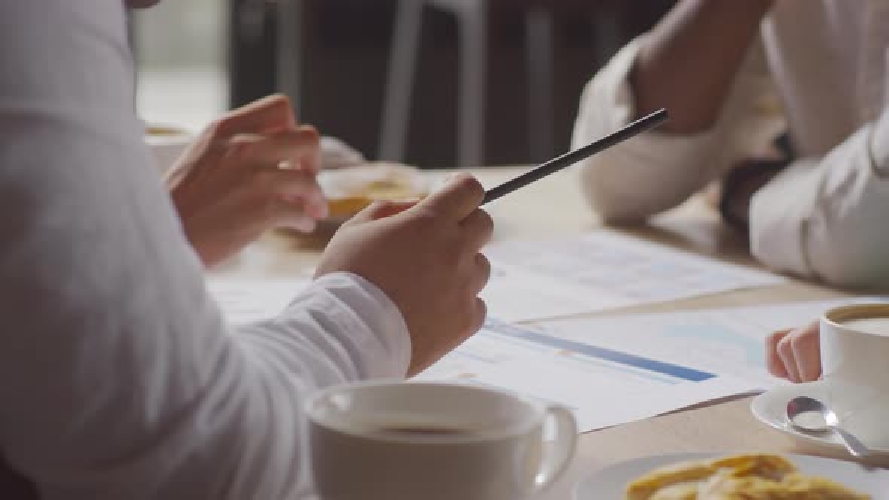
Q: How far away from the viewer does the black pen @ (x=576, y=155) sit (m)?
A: Depth: 0.980 meters.
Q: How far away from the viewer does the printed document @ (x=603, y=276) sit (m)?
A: Depth: 1.302 meters.
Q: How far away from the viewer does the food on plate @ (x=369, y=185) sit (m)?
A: Depth: 1.434 meters.
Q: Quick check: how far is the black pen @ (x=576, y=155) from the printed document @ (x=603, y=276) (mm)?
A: They're about 332 millimeters apart.
